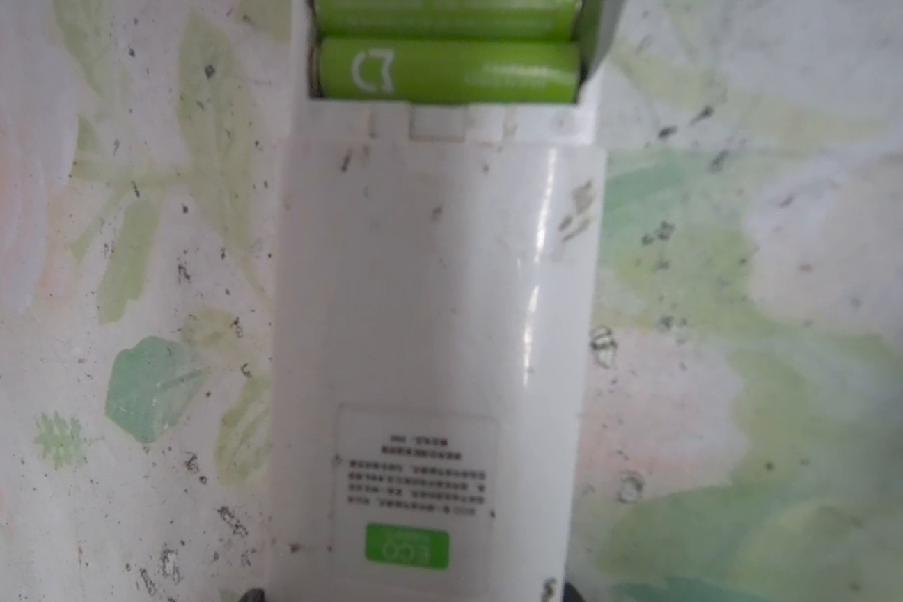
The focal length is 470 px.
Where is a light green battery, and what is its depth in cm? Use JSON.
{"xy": [483, 3], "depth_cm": 7.5}
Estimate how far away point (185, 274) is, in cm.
13.9
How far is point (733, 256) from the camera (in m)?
0.079
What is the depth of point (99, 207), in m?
0.154
